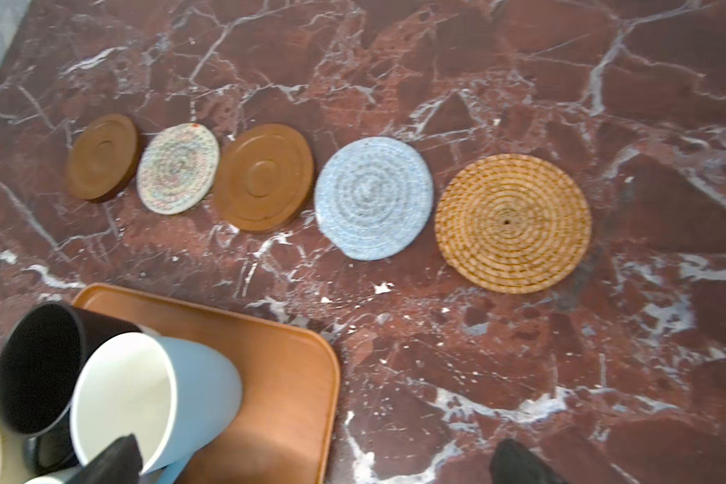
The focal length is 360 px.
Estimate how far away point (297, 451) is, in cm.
28.4
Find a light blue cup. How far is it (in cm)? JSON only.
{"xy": [157, 387], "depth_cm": 29.4}
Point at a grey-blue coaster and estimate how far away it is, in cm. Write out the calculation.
Pixel: (374, 183)
Endpoints: (333, 242), (415, 151)
Apparent size = √((415 - 333)² + (242 - 151)²) = 122 px
Real size ≈ 10.5 cm
Distance = focal length · real size / apparent size = 360 · 10.5 / 122 = 31.0 cm
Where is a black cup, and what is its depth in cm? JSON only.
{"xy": [59, 334], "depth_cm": 29.3}
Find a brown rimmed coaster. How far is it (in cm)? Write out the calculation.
Pixel: (266, 165)
Endpoints: (248, 230), (280, 124)
Apparent size = √((280 - 248)² + (230 - 124)²) = 111 px
Real size ≈ 10.7 cm
Distance = focal length · real size / apparent size = 360 · 10.7 / 111 = 34.7 cm
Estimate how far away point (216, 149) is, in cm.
38.8
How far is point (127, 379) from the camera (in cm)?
26.6
